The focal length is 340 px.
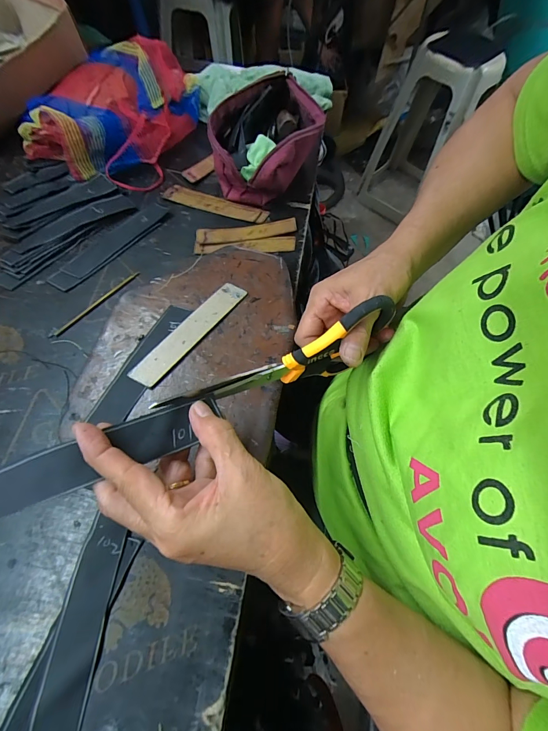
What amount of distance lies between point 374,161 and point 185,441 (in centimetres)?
157.3

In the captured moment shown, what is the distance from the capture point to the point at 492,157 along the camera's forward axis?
285 millimetres

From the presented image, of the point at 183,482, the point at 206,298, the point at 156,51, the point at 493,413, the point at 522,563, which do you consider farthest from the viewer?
the point at 156,51

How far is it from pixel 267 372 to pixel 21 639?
240 mm

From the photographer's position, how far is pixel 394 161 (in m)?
1.523

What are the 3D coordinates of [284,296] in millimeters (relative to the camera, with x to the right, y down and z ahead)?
(11, -70, 342)

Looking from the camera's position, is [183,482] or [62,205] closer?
[183,482]

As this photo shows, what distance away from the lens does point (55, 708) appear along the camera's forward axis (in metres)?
0.205

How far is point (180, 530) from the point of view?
17.8cm

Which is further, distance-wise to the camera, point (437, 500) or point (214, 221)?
point (214, 221)

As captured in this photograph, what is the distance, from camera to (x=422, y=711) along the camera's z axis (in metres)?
0.194

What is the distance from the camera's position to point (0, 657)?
217mm

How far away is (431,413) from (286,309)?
170 millimetres

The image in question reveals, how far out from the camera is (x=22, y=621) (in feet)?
0.741

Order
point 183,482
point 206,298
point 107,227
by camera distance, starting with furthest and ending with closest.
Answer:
point 107,227 > point 206,298 > point 183,482

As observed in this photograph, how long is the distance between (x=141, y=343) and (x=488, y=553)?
0.290m

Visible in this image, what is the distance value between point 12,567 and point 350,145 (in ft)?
6.058

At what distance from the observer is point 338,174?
5.033 feet

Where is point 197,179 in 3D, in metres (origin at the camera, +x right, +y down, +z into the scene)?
(-0.101, -0.246, 0.445)

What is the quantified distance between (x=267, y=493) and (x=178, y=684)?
0.144 meters

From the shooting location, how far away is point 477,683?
20.2 cm

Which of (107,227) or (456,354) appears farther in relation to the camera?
(107,227)

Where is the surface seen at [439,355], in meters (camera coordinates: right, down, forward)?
(0.109, -0.006, 0.222)
